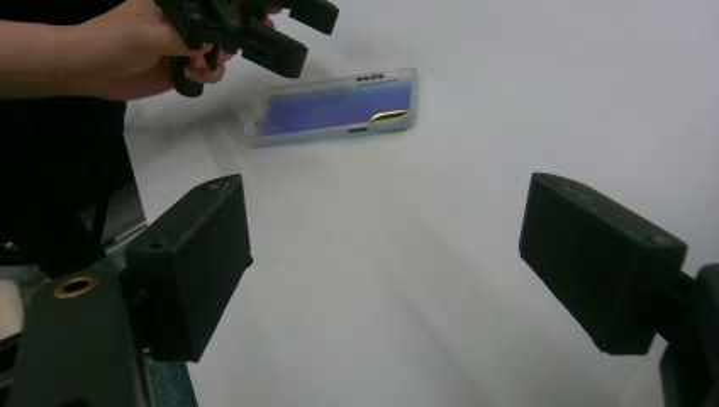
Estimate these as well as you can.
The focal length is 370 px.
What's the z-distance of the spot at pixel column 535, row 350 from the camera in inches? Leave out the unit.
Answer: 6.2
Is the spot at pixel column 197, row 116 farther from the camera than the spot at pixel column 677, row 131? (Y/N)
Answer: Y.
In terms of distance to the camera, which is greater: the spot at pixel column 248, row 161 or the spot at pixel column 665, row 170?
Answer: spot at pixel column 248, row 161
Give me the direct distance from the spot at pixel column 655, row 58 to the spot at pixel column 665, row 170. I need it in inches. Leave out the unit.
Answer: 4.2
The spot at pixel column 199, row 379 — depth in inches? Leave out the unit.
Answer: 7.4
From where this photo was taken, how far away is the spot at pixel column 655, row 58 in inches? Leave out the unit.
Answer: 9.8
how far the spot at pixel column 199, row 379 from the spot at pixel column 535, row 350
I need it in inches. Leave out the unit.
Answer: 6.4
